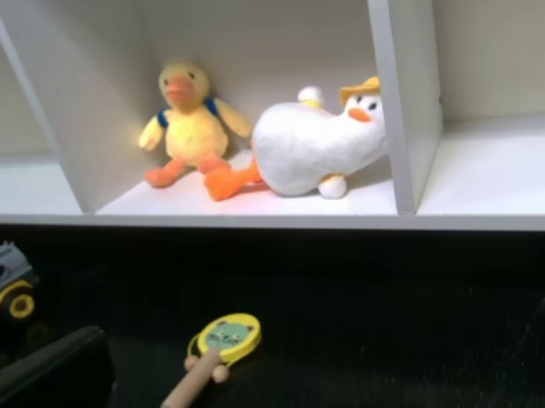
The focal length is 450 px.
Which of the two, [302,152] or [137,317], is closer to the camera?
[302,152]

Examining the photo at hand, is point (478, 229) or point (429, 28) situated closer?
point (478, 229)

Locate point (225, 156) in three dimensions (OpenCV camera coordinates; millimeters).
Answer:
(-50, -53, 515)

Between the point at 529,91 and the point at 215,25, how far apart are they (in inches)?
12.92

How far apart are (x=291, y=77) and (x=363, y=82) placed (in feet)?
0.257

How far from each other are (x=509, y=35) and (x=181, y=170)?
35.1 centimetres

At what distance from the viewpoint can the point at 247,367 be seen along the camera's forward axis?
34.1 cm

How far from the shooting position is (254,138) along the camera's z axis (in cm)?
37.9

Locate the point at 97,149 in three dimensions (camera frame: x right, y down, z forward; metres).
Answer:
(-0.170, -0.054, 0.466)

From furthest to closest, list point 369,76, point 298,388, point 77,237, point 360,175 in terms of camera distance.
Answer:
1. point 77,237
2. point 369,76
3. point 360,175
4. point 298,388

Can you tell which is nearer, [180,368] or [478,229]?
[478,229]

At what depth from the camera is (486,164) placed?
1.149 ft

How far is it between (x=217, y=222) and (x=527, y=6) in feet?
1.106

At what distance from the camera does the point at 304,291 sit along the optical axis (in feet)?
1.327

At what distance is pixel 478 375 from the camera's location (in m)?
0.277

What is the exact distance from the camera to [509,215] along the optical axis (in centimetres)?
27.8

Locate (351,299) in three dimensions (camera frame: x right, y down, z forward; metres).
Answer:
(0.067, 0.081, 0.378)

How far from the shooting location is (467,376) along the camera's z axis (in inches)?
10.99

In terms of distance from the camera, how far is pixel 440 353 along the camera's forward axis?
302 mm

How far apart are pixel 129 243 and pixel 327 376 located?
0.357m

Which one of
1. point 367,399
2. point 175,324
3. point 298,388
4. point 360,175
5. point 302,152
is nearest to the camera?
point 367,399

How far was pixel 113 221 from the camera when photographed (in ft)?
1.461

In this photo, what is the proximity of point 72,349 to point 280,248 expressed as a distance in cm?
39.7
